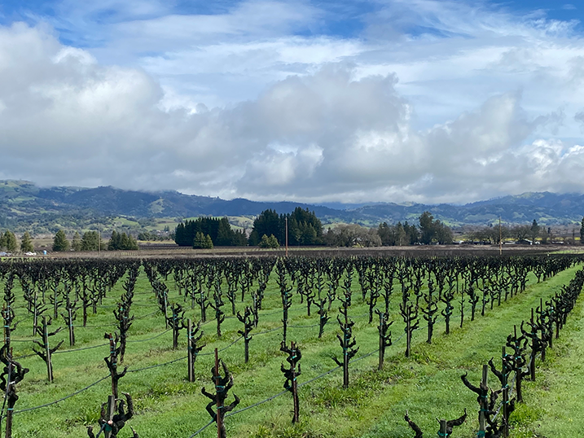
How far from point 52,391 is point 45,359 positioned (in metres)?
1.65

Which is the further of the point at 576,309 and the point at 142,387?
the point at 576,309

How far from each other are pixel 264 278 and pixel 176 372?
29657 mm

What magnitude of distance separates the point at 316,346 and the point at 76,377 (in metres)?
8.71

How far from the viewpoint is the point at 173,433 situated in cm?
1049

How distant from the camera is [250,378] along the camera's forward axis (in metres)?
14.7

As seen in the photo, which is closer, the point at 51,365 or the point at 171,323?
the point at 51,365

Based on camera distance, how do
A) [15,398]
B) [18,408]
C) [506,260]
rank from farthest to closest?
[506,260], [18,408], [15,398]

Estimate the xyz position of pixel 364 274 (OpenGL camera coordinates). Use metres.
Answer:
(6.94, -5.36, -45.42)

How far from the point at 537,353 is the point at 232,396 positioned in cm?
1043

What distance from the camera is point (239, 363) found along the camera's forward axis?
16606 millimetres

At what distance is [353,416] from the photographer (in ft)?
37.4

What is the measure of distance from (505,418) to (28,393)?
41.8ft

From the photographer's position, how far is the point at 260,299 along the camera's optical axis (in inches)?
1065

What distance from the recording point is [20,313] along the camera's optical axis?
29.6 metres

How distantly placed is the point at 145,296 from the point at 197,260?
3043cm

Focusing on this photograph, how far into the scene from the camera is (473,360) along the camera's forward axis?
1639cm

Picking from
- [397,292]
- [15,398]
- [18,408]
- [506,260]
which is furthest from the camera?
[506,260]

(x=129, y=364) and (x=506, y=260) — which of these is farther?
(x=506, y=260)

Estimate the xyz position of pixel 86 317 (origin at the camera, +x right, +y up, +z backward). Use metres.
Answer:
(-12.04, -5.77, -27.76)

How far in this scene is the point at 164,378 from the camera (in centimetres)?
1476

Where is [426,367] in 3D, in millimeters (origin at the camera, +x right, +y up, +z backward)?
(4444, -4924, -15696)

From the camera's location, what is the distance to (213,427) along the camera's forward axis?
10911 mm
